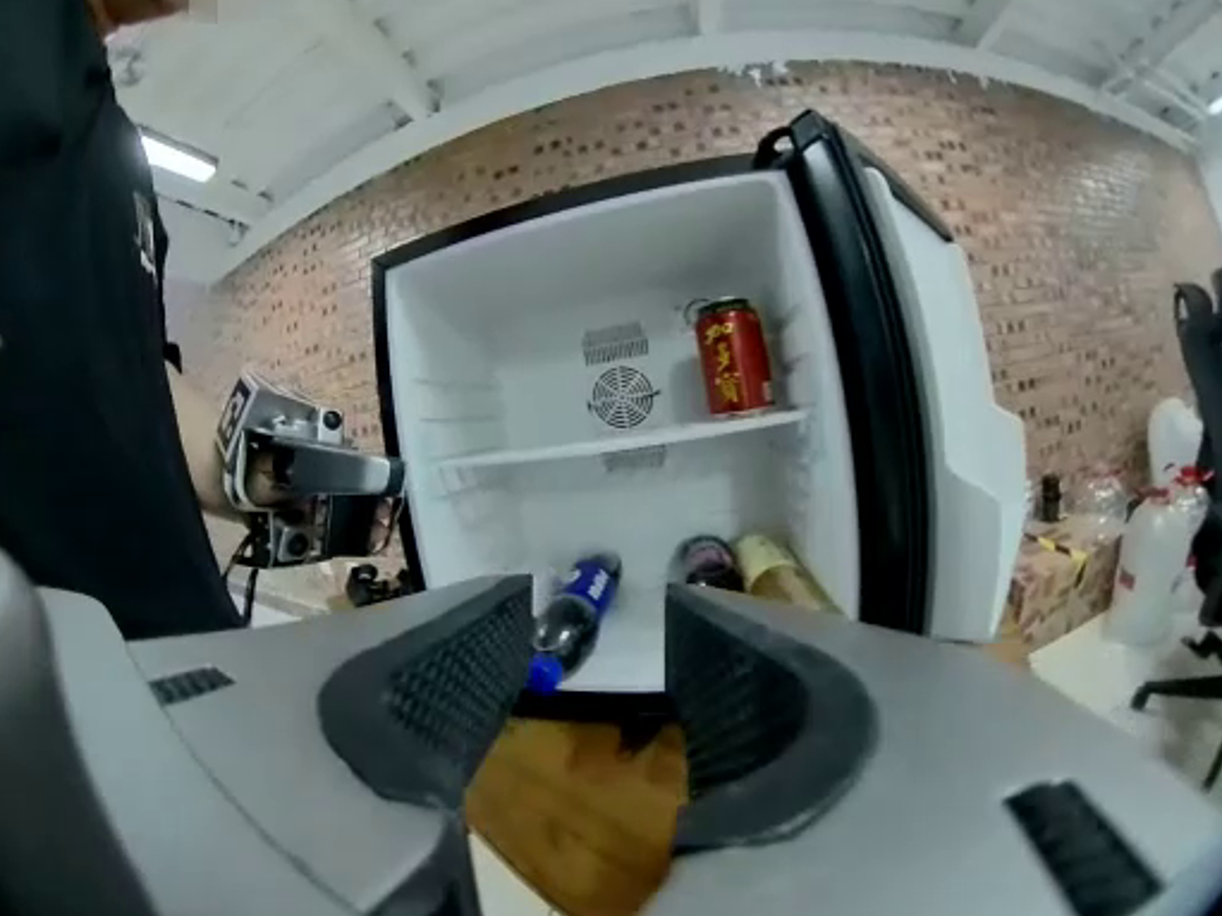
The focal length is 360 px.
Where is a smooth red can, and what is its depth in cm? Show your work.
Location: (732, 359)
Edges: (702, 361), (765, 349)
Size in the image = sqrt((765 - 702)**2 + (361 - 349)**2) = 64 px
Actual size ~ 6.4 cm
Depth = focal length * actual size / size in the image = 360 * 6.4 / 64 = 36.0 cm
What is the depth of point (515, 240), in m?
0.318
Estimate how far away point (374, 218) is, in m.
1.486
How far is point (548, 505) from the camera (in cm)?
51.2
